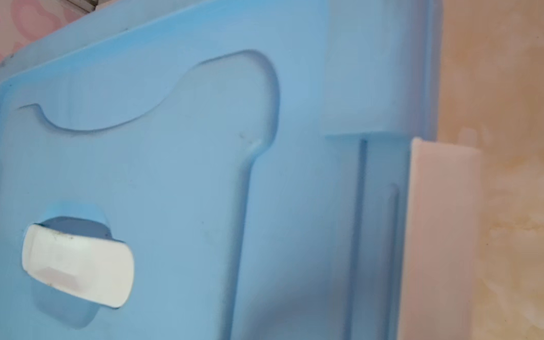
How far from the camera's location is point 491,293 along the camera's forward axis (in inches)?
7.82

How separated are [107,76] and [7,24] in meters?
0.621

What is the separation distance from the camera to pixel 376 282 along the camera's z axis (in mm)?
74

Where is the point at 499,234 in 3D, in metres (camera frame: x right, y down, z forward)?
(0.148, 0.039, 0.202)

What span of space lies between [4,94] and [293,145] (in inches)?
10.37

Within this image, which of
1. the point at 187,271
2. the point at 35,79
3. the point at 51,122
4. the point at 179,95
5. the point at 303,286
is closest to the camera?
the point at 303,286

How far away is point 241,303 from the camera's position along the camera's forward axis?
0.103 metres

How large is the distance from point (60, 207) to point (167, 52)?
0.322 ft

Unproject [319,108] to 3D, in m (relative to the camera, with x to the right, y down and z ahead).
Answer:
(0.014, -0.015, 0.094)

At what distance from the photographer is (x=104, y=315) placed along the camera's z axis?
0.149 meters

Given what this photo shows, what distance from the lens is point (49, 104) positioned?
0.733 feet

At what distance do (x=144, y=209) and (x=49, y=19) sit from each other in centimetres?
70.8

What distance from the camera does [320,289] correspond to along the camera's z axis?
8.6cm

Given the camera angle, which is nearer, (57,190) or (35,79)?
(57,190)

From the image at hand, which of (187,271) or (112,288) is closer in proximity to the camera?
(187,271)

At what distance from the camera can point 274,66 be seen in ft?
0.362

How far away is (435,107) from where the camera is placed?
7.8 cm

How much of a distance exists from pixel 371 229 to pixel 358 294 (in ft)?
0.047

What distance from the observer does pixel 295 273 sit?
9.3 centimetres

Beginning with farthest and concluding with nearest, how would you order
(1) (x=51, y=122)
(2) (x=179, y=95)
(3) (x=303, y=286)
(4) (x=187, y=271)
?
(1) (x=51, y=122)
(2) (x=179, y=95)
(4) (x=187, y=271)
(3) (x=303, y=286)

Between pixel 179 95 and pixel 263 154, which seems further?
pixel 179 95

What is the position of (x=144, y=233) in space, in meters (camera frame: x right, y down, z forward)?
(-0.048, 0.024, 0.141)

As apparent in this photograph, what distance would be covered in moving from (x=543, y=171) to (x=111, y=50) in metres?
0.252
